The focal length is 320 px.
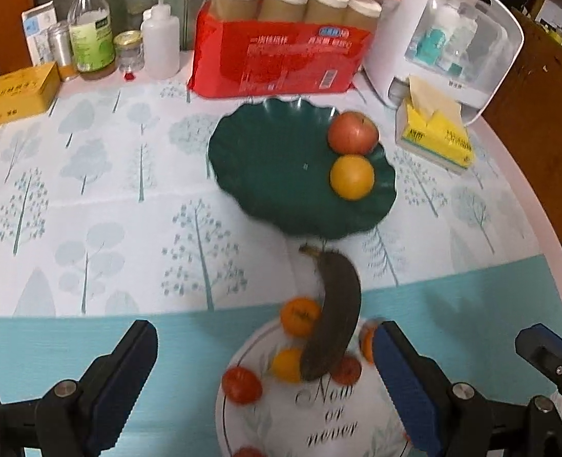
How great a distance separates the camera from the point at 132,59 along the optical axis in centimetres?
45.1

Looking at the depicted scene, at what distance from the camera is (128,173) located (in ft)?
1.148

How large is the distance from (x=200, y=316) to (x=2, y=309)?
0.223 metres

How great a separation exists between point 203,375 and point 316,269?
0.158 meters

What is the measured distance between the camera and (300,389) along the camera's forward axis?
0.262 meters

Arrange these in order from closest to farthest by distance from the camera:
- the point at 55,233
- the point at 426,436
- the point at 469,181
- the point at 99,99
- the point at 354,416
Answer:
the point at 426,436
the point at 354,416
the point at 55,233
the point at 99,99
the point at 469,181

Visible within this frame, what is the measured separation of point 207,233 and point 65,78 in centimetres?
43.6

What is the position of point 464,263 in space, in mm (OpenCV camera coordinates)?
(255, 46, 383)

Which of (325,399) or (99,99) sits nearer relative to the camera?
(325,399)

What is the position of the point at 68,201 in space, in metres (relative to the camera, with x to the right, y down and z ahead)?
(-0.251, -0.035, 0.312)

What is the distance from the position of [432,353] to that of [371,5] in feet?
1.592

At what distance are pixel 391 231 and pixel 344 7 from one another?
0.324 meters

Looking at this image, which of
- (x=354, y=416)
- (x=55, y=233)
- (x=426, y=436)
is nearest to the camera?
(x=426, y=436)

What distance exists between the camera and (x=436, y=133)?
0.446 meters

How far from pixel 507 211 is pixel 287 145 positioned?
423 millimetres

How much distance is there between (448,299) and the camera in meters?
0.346

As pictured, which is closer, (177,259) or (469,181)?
(177,259)

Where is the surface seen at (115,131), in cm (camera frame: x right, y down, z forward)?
(-23.0, -13.8, 38.3)

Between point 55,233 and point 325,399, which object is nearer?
point 325,399

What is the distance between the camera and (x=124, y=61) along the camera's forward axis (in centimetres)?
45.0

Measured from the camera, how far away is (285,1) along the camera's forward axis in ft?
1.093

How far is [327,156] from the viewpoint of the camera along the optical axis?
42.3 cm

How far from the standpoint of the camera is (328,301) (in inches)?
10.54
